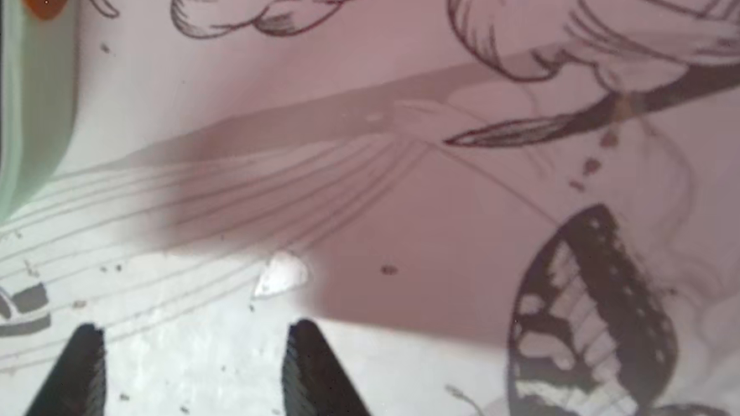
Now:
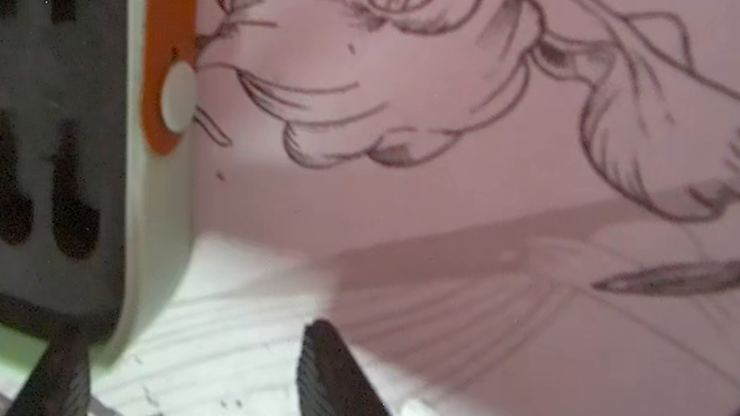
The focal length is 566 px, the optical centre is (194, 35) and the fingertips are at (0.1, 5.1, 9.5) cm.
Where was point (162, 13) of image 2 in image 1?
out of view
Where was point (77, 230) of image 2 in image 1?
out of view
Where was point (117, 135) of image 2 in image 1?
out of view
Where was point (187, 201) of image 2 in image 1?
[70, 74]
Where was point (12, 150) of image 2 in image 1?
out of view
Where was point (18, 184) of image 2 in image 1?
out of view
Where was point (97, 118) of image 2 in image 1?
out of view
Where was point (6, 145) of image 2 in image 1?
out of view
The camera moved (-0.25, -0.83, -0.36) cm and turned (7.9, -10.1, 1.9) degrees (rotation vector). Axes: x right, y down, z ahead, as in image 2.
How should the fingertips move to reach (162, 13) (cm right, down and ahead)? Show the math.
Same point in image 1: out of view, so can't triangulate
Depth by eye: about 9.7 cm
Right of the camera = (x - centre x) * depth / focal length = (162 - 194) * 9.7 / 566 = -0.5 cm
Down from the camera = (y - centre y) * depth / focal length = (13 - 35) * 9.7 / 566 = -0.4 cm
From the fingertips = (right, down, depth) - fingertips = (-0.5, -0.4, 9.7) - (0.1, 5.1, 9.5) = (-0.6, -5.5, 0.2) cm
Is that point where the fingertips would close? no
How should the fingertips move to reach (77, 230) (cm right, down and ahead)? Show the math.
Same point in image 1: out of view, so can't triangulate
Depth by eye: about 11.4 cm
Right of the camera: about -2.4 cm
Down from the camera: about 3.7 cm
From the fingertips = (right, down, depth) - fingertips = (-2.4, 3.7, 11.4) - (0.1, 5.1, 9.5) = (-2.5, -1.4, 1.9) cm
Is that point where the fingertips would close? no
